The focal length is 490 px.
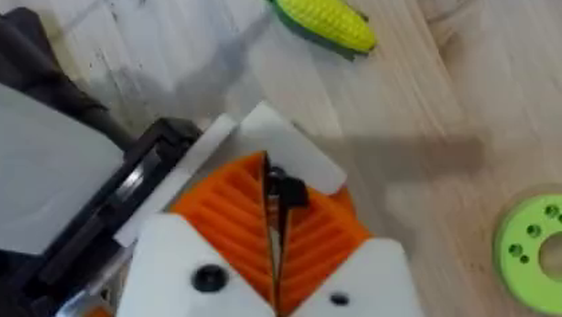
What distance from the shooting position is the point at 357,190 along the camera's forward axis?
389mm

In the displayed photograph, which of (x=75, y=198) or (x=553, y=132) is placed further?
(x=553, y=132)

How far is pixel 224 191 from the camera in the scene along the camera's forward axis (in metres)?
0.176

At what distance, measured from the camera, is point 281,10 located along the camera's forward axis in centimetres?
36.7

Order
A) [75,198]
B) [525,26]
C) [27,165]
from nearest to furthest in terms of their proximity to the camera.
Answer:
1. [27,165]
2. [75,198]
3. [525,26]

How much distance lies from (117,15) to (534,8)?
1.076 feet

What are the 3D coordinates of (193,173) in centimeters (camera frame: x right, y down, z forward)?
(-3.7, 0.6, 20.5)

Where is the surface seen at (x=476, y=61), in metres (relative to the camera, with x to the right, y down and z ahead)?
(0.150, -0.075, 0.379)

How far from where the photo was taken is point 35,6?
1.335ft

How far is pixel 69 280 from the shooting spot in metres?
0.219

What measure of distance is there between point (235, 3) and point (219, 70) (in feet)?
0.182

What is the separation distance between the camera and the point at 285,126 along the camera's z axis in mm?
214

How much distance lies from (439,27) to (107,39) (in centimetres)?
26.7

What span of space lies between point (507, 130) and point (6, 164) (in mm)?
341

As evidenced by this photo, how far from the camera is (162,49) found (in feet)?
1.310

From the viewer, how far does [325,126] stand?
39.0cm

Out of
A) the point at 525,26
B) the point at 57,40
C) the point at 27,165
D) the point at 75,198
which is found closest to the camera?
the point at 27,165

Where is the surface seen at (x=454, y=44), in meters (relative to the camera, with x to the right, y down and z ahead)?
(0.133, -0.087, 0.380)

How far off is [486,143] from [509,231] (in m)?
0.068

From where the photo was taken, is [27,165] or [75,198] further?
[75,198]

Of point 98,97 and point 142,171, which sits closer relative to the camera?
point 142,171

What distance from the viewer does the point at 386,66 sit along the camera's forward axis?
0.385 m

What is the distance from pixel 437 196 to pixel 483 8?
0.485 ft
